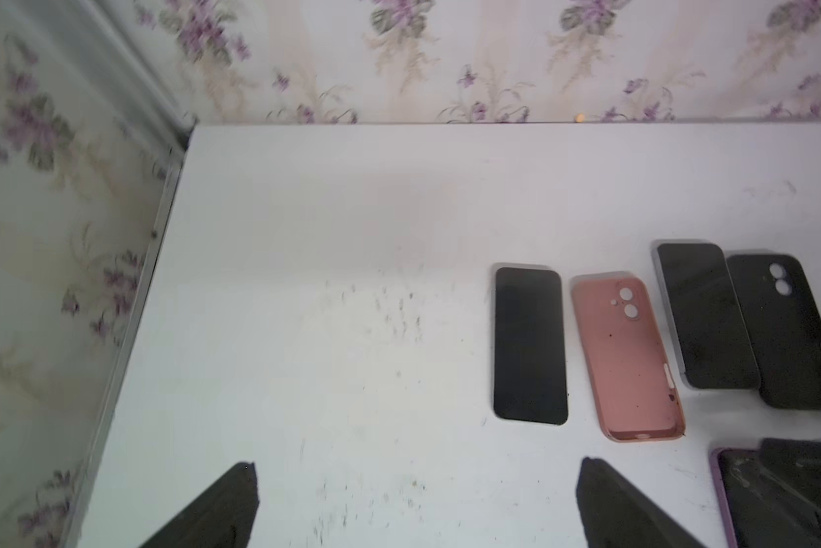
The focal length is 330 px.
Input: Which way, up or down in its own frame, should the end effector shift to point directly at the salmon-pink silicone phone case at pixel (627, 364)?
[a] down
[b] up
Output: a
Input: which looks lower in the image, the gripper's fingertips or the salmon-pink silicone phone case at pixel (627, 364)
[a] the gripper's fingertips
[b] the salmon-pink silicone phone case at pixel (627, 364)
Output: a
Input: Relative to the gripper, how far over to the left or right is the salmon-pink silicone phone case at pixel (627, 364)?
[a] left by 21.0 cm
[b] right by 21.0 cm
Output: b
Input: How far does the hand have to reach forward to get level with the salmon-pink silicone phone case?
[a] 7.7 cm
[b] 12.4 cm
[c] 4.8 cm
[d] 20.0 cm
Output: d
